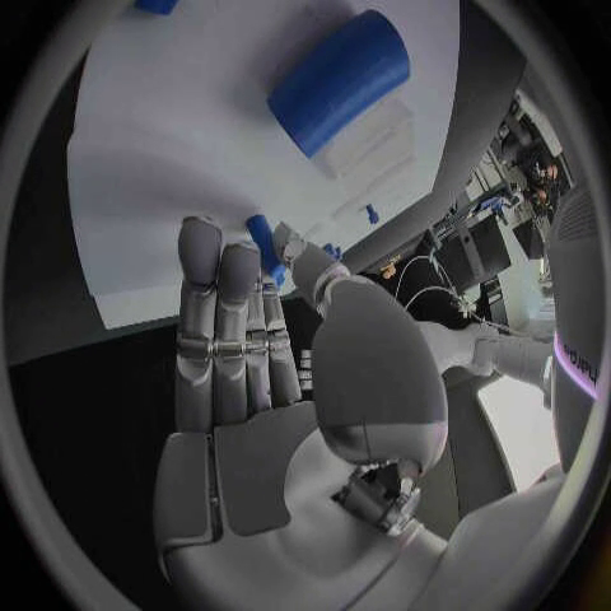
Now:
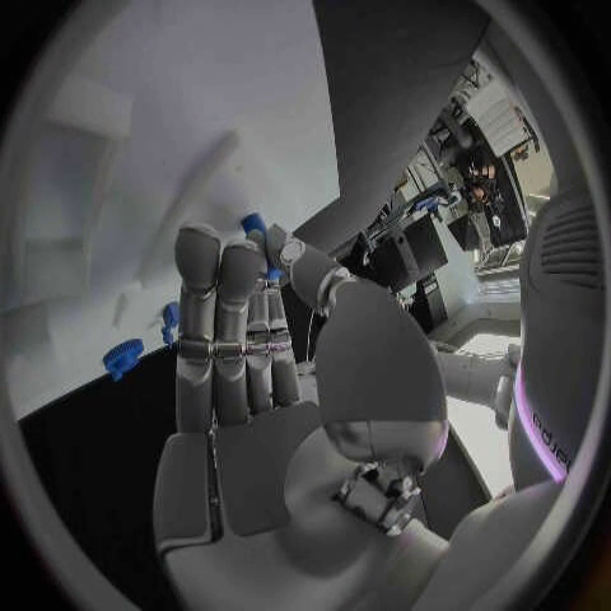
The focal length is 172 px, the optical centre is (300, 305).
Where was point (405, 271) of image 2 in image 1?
[470, 272]
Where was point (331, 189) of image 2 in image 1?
[429, 187]
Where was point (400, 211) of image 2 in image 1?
[465, 211]
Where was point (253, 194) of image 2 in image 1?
[402, 184]
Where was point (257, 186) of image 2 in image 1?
[405, 180]
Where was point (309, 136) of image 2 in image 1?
[431, 159]
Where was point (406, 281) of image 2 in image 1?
[471, 282]
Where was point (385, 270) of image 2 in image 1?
[450, 269]
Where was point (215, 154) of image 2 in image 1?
[403, 162]
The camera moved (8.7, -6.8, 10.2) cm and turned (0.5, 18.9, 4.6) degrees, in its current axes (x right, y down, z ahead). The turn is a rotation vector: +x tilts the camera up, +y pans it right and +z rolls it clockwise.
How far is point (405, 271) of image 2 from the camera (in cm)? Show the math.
Match in image 1: (470, 272)
Lens distortion: too large to triangulate
Depth by eye ≈ 103.3 cm
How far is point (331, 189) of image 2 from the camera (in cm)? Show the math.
Match in image 1: (429, 187)
Lens distortion: too large to triangulate
Depth by eye ≈ 16.8 cm
